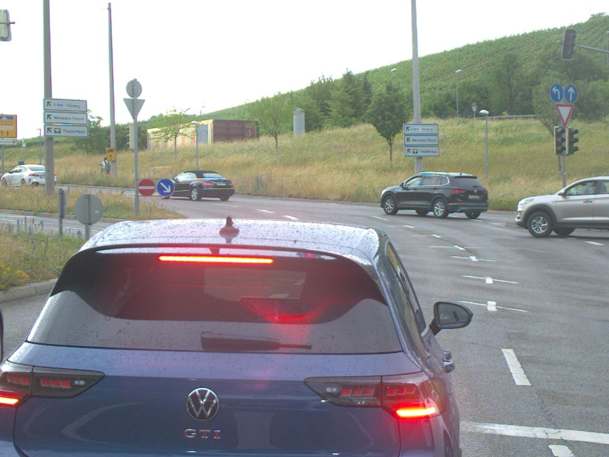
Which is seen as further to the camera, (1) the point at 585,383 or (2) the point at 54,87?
(2) the point at 54,87

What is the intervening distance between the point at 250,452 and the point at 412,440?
0.54 m

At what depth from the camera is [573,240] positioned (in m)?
36.5

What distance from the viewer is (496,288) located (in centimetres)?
2375

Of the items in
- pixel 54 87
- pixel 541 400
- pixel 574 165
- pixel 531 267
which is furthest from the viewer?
pixel 574 165

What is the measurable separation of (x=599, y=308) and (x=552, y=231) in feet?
61.2

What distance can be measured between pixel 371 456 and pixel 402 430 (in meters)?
0.14

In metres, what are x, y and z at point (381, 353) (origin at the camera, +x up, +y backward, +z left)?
(-0.40, -4.66, -0.25)

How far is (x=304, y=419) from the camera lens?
4672 mm

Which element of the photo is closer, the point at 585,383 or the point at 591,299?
the point at 585,383

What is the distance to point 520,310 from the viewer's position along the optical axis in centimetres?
1988

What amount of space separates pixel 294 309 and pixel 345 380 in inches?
12.9

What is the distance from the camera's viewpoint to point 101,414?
15.3 feet

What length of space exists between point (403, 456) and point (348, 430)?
0.20 m

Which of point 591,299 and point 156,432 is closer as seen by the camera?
point 156,432

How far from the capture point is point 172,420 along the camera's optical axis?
15.4ft

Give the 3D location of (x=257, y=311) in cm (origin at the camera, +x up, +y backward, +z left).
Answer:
(-28, -486, 16)

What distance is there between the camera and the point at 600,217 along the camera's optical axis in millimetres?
38215

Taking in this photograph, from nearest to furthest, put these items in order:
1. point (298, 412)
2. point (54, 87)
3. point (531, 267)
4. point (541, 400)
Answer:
point (298, 412) → point (541, 400) → point (531, 267) → point (54, 87)

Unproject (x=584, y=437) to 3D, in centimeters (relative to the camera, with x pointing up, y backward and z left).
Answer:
(-142, -992, -192)

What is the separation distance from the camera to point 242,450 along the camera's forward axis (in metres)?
4.68

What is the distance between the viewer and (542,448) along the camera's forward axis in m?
9.35

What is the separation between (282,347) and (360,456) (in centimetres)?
46
